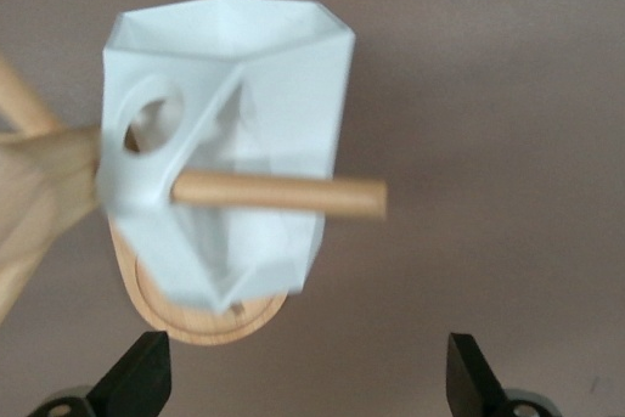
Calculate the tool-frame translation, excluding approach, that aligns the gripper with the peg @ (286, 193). 0.3 cm left and 6.3 cm up
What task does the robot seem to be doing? Possibly reaching for the objects below
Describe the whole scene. A pale, angular, faceted object with a round hole sits over a light wooden base with a rounded edge, and a wooden rod extends across it. More light wooden pieces are at the left, all against a plain brownish-grey surface. Two black gripper fingers show at the bottom of the slightly blurry view.
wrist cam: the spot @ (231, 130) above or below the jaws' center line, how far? 8.0 cm up
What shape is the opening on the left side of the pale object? Round
